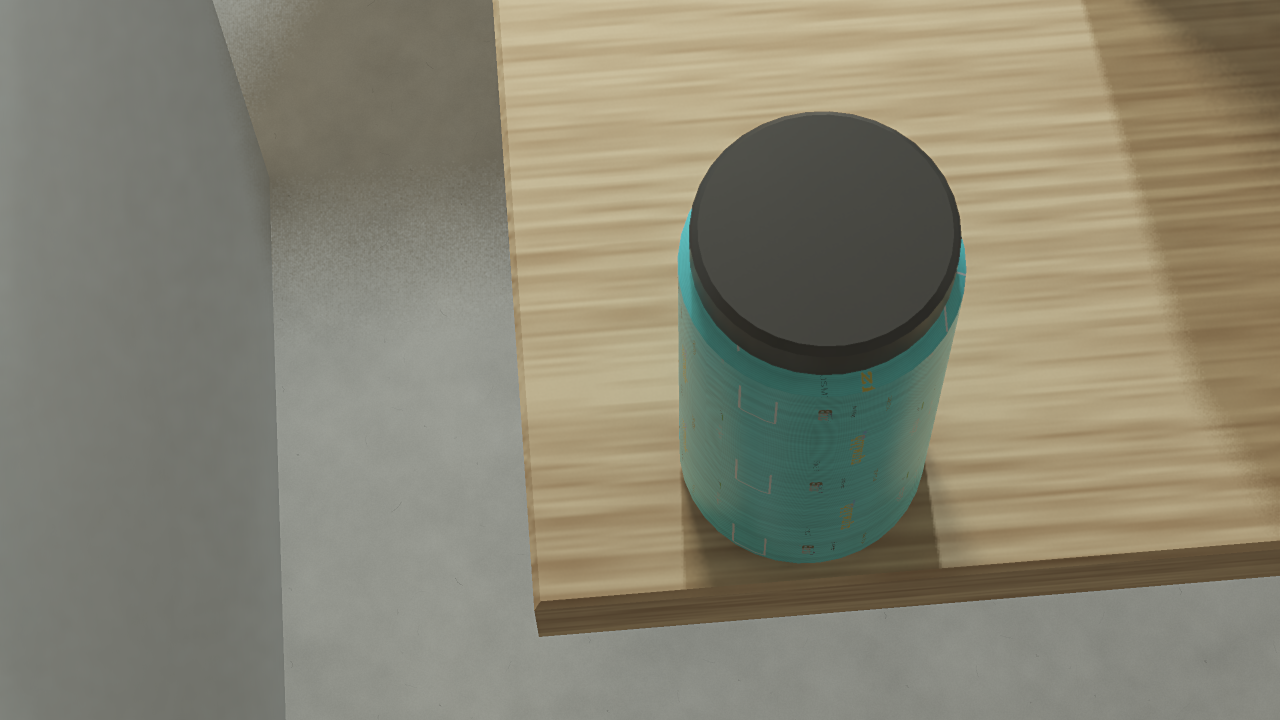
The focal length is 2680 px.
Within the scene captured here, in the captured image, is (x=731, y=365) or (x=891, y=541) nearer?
(x=731, y=365)

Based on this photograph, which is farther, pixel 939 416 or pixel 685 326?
pixel 939 416

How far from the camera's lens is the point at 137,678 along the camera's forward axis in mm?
1089

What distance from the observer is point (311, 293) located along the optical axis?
65.16 inches

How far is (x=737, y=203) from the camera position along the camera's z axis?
2.118 ft

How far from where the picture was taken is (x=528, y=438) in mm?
787

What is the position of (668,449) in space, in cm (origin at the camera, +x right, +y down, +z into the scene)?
(0.8, 2.6, 78.5)

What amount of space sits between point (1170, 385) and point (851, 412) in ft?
0.550

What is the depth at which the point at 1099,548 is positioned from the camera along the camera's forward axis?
77.1 centimetres

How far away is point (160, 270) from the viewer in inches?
48.44

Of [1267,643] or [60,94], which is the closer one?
[60,94]

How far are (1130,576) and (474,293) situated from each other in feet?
2.981

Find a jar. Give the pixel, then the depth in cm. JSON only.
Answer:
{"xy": [814, 332], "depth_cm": 63.2}

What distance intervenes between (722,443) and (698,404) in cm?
1.3

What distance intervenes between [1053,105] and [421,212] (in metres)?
0.889

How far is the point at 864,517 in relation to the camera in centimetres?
73.8

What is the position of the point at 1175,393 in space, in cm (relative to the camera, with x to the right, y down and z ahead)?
(15.7, 1.0, 78.9)

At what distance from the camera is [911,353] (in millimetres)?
649
